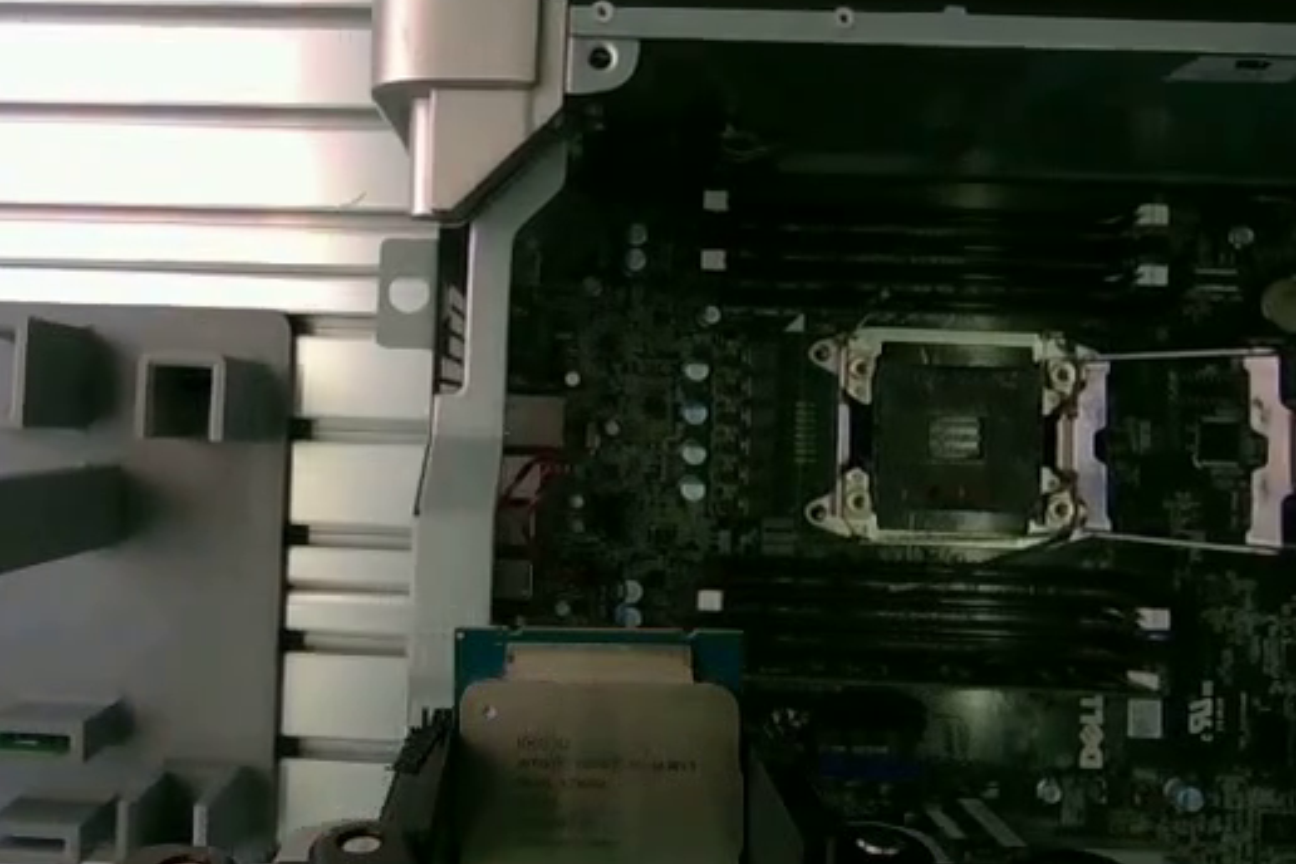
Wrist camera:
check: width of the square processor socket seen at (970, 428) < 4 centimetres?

No.

